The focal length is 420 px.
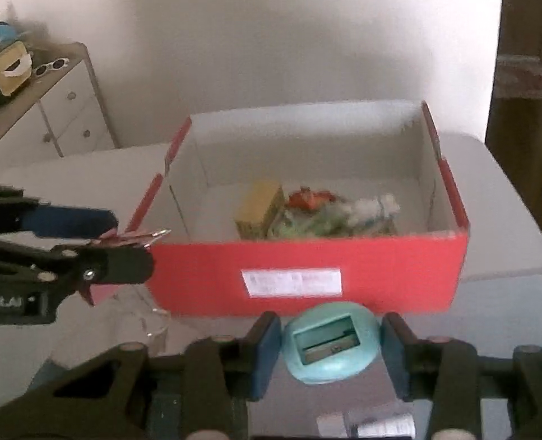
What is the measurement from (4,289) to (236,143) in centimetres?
38.2

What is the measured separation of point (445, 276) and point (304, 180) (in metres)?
0.242

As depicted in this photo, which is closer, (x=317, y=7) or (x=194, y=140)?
(x=194, y=140)

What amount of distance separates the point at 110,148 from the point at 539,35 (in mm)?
2730

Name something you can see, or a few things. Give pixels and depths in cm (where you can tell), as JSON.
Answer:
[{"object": "yellow block", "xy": [260, 206], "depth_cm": 43.8}, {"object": "small teal pencil sharpener", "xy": [330, 349], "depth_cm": 13.4}, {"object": "small dresser", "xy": [56, 105], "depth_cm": 100.8}, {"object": "glass-topped table", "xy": [521, 307]}]

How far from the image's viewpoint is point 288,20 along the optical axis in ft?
3.483

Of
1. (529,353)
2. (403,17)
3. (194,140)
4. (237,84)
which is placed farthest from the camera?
(237,84)

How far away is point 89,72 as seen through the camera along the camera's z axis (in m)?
1.166

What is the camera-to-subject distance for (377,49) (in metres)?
1.094

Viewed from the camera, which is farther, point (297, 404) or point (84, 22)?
point (84, 22)

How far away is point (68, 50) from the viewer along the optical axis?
111.5 centimetres

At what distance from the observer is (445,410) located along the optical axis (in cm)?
6.8

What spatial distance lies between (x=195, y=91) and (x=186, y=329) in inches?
39.30

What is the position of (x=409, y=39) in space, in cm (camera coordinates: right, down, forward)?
(37.9, -51.7, 106.1)

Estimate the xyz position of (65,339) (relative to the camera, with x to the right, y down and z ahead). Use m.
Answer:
(-0.220, 0.122, 0.389)

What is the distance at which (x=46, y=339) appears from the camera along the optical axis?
1.286 feet

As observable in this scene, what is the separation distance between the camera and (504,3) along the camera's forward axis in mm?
2133

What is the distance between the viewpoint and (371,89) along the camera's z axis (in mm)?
1181
